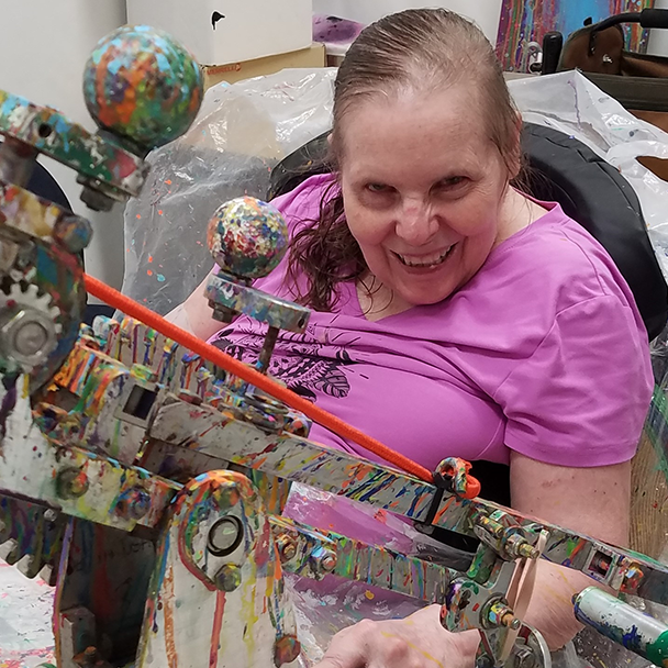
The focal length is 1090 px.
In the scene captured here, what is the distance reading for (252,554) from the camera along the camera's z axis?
0.57 m

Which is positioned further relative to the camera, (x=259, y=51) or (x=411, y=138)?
(x=259, y=51)

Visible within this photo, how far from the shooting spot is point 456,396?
118 centimetres

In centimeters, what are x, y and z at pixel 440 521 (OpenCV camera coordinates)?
(6, 11, 66)

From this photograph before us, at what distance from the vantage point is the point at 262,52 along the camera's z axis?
2473 mm

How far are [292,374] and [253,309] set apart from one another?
0.74 metres

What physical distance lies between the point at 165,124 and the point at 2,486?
0.56 feet

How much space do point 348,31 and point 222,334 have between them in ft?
5.24

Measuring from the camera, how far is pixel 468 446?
1.17 metres

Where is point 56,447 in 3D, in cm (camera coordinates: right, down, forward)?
(-12, 5, 49)

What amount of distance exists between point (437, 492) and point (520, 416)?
20.5 inches

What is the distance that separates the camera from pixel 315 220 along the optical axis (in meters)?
1.39

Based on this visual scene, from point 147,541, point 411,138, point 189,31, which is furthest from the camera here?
point 189,31

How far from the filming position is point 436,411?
117 centimetres

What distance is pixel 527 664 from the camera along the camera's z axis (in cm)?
70

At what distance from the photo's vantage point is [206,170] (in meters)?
1.84

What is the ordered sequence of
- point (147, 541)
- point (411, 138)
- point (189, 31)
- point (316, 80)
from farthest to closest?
point (189, 31)
point (316, 80)
point (411, 138)
point (147, 541)

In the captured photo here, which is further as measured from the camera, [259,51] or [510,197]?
[259,51]

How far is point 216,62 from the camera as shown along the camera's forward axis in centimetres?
237

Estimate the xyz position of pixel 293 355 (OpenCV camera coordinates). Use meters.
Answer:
(-0.05, 0.03, 1.31)

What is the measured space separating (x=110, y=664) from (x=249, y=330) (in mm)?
779

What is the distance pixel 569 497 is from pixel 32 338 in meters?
0.76

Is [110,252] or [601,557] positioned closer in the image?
[601,557]
